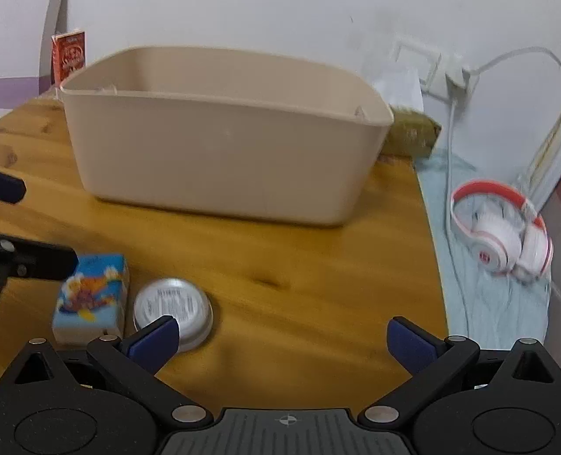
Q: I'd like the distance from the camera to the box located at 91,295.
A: 18.5 centimeters
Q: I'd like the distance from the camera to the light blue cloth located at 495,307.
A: 38.8 centimeters
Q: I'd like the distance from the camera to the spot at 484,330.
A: 37.2 centimeters
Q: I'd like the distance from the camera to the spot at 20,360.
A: 6.3 centimeters
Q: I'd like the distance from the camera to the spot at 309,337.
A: 21.8 centimeters
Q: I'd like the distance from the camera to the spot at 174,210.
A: 29.4 centimeters
